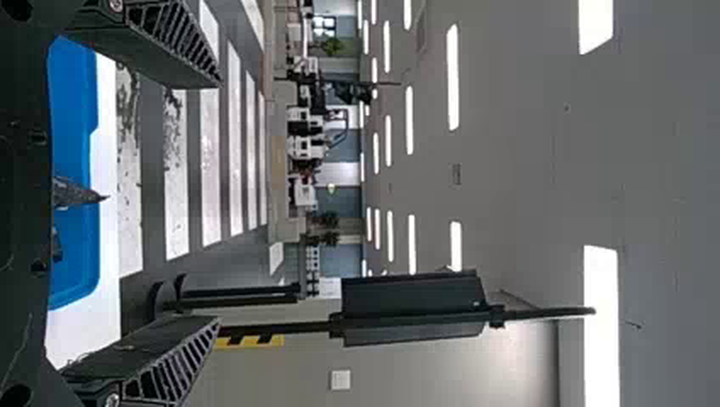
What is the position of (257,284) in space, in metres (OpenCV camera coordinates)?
(-1.426, 1.142, 5.056)

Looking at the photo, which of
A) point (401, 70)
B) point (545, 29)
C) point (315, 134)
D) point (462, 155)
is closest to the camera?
point (545, 29)

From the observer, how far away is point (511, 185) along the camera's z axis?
10.158 feet

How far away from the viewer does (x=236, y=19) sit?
15.286ft

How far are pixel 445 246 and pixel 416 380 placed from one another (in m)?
2.537

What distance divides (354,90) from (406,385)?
6093 millimetres

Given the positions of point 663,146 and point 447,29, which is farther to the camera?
point 447,29

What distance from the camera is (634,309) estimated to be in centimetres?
187.3

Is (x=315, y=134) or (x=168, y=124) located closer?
(x=168, y=124)

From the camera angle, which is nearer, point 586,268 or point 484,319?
point 484,319

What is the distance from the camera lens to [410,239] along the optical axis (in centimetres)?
666.7

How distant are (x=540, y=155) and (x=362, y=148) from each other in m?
8.820

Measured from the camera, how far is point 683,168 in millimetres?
1612

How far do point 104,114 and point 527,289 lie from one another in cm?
298.8

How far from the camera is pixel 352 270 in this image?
11.354 meters

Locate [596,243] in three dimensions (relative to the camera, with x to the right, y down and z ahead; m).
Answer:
(1.382, 0.246, 2.135)

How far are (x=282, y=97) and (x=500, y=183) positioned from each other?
488.3 centimetres

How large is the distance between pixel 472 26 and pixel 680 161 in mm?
2723

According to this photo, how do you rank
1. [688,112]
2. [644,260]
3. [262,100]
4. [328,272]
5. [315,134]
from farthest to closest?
[328,272], [315,134], [262,100], [644,260], [688,112]

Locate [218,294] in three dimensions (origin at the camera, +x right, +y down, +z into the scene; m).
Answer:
(-1.000, 0.653, 2.571)

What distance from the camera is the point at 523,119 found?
2884 mm

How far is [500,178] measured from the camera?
3294 mm

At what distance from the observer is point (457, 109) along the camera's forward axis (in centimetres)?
426.3
